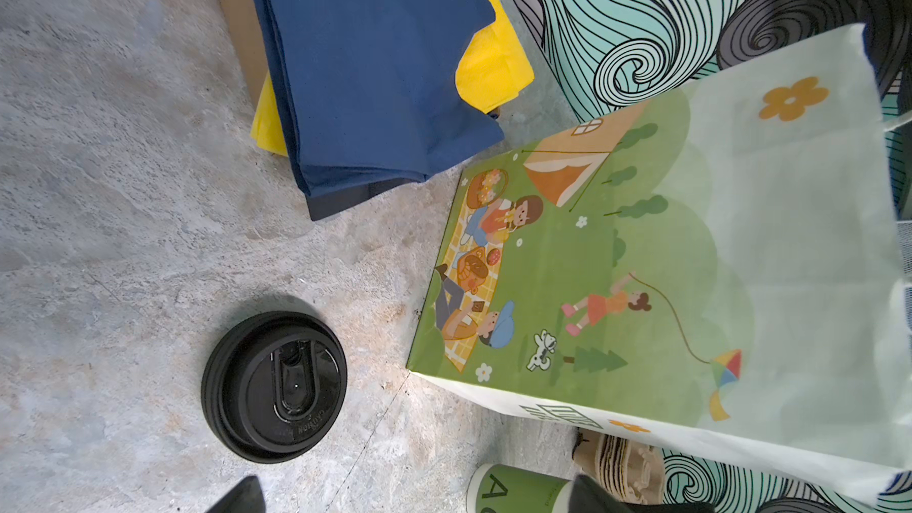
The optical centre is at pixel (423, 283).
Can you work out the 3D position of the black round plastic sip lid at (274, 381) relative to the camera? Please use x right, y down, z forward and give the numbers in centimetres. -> [-8.5, 4.7, 20.3]
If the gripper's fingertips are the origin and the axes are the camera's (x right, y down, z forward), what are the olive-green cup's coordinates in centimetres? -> [9.2, 12.4, 21.7]
